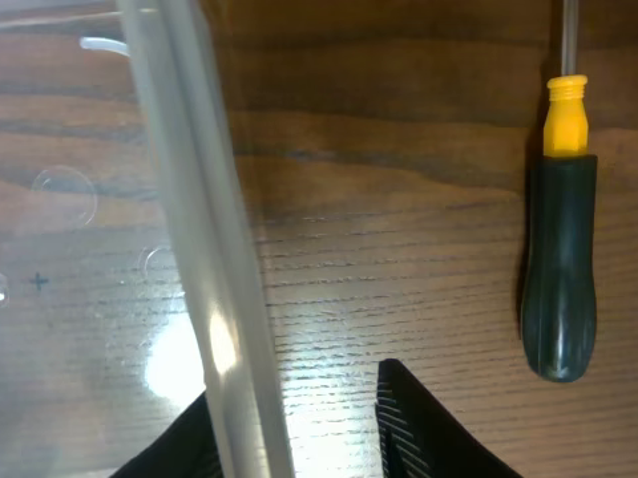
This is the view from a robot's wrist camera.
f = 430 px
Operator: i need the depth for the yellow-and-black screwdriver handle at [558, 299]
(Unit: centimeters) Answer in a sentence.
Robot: The camera is separated from the yellow-and-black screwdriver handle at [558, 299] by 13.8 cm.
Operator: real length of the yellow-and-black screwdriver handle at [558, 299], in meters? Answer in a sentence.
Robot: Taking its longest dimension, the yellow-and-black screwdriver handle at [558, 299] measures about 0.098 m.
